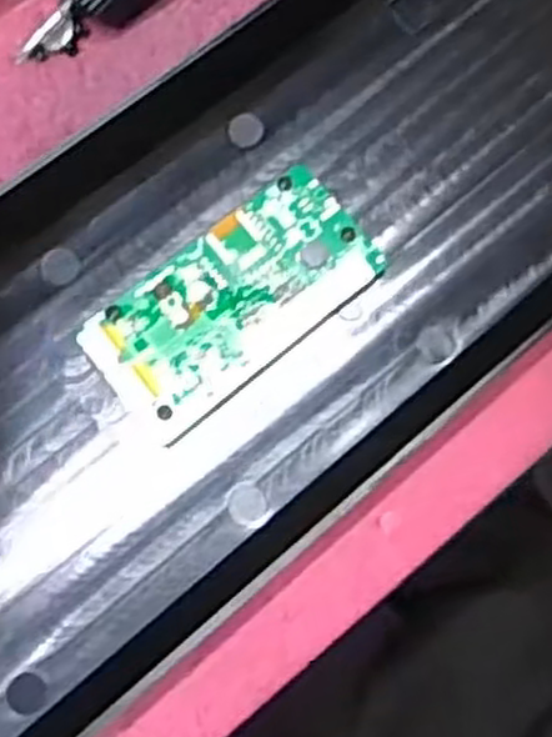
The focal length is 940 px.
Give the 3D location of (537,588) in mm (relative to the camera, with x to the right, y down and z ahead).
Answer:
(131, 108, 485)

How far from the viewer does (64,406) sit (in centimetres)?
31.0

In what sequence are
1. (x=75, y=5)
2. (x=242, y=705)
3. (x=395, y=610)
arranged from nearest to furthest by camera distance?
(x=242, y=705) < (x=75, y=5) < (x=395, y=610)

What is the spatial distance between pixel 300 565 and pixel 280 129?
5.82 inches

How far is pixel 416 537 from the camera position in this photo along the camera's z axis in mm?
304

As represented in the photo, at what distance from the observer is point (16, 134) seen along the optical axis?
0.332 metres

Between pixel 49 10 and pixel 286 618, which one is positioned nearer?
pixel 286 618

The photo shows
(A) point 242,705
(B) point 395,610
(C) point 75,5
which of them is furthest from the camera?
(B) point 395,610

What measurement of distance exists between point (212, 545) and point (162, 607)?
0.023 meters

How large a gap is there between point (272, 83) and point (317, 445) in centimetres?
13.1

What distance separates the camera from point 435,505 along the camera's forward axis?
0.305 m

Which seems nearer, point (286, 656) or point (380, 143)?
point (286, 656)

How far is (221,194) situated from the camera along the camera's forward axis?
32.4 cm

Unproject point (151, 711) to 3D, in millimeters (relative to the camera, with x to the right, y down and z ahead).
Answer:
(-36, 98, 294)

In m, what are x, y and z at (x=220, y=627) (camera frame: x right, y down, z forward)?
(-0.016, 0.076, 0.298)

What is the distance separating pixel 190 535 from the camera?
0.300 metres

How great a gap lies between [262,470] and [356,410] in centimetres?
3.5

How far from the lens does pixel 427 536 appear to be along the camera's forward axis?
0.997ft

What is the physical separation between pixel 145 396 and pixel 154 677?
0.082 metres

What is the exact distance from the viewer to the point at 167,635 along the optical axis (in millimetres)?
296

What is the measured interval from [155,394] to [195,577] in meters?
0.057

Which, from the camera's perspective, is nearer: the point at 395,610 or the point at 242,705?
the point at 242,705

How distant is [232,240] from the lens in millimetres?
313
